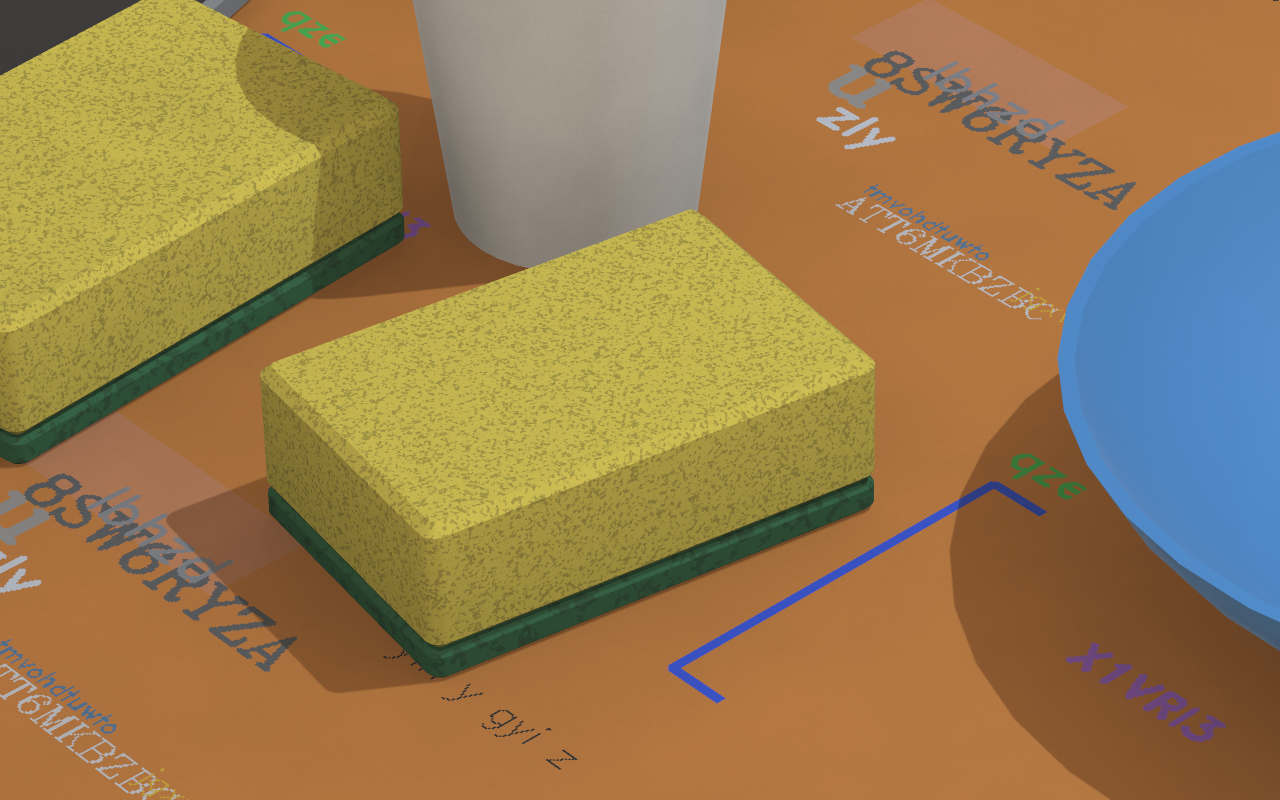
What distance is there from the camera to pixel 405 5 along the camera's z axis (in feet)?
3.851

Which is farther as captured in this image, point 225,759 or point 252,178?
point 252,178

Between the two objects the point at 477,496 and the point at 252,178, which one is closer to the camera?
the point at 477,496

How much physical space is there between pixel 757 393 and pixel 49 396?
0.134 metres

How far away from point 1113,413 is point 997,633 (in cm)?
4.4

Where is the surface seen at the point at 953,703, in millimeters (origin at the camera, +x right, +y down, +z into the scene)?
(54, 52, 985)

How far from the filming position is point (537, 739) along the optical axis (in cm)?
97.9

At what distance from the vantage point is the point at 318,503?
100.9cm

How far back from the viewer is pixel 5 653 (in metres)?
1.000

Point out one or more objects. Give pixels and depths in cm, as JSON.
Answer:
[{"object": "sponge", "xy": [567, 440], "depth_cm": 99.3}]

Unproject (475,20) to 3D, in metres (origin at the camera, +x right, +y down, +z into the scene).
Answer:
(-0.030, -0.070, 1.058)

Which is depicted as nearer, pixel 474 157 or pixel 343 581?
pixel 343 581

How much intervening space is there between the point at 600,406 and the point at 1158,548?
0.106 m

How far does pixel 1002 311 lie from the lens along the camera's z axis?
1081mm

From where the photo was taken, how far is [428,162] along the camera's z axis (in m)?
1.126

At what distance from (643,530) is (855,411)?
0.045m

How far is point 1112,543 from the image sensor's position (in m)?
1.021

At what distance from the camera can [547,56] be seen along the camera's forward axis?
1058 millimetres
